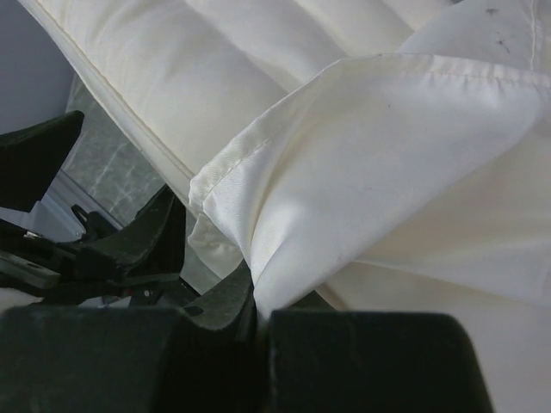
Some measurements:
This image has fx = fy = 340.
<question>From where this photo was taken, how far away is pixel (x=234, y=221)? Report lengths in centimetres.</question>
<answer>I'd estimate 13.5 centimetres.</answer>
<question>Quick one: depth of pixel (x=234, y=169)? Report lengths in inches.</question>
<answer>Somewhere near 5.5 inches.</answer>
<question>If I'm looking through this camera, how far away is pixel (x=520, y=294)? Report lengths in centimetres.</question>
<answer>That's 18.2 centimetres.</answer>
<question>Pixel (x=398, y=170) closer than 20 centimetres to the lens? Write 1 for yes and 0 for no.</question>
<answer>1</answer>
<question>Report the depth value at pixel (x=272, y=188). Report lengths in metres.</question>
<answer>Around 0.143 metres.</answer>
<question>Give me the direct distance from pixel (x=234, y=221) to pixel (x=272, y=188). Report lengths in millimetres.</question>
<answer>It's about 22 millimetres.</answer>
